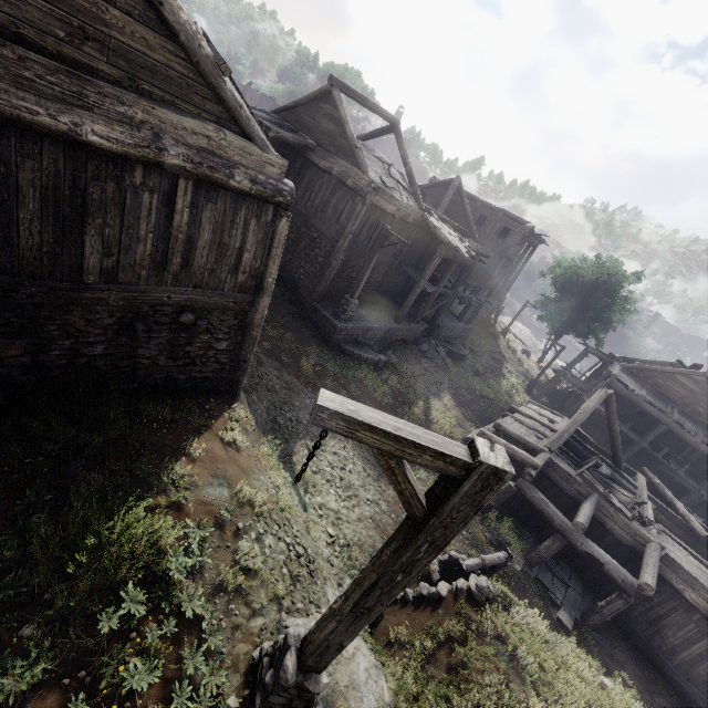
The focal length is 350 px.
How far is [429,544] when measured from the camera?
9.66 ft

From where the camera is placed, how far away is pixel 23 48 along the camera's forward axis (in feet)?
13.4

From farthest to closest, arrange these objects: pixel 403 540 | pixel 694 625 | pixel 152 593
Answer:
1. pixel 694 625
2. pixel 152 593
3. pixel 403 540

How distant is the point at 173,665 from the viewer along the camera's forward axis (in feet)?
14.3

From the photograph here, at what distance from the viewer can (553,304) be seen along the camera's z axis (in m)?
38.1

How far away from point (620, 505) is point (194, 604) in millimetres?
15857

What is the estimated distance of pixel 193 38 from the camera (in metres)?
4.76

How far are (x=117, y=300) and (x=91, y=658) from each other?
5110 mm

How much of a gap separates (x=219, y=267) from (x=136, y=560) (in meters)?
5.13

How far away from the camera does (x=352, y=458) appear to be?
12.6 meters

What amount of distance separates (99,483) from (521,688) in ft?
25.2

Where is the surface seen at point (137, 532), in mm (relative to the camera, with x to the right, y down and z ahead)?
(-3260, 2693, 5336)

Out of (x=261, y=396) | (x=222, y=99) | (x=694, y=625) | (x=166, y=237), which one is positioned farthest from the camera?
(x=694, y=625)

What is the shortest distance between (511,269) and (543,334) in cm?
4405

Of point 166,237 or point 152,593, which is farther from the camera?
point 166,237

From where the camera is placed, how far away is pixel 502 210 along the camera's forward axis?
98.0 ft

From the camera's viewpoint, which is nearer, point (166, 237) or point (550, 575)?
point (166, 237)

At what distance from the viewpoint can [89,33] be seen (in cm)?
429

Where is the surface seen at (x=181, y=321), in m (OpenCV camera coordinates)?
(-3.52, -0.67, 7.24)

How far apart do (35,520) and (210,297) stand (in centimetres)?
452

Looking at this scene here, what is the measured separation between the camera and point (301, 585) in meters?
6.61

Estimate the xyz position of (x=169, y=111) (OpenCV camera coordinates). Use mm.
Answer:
(-2693, -3550, 5176)

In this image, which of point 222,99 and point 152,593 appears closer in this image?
point 152,593
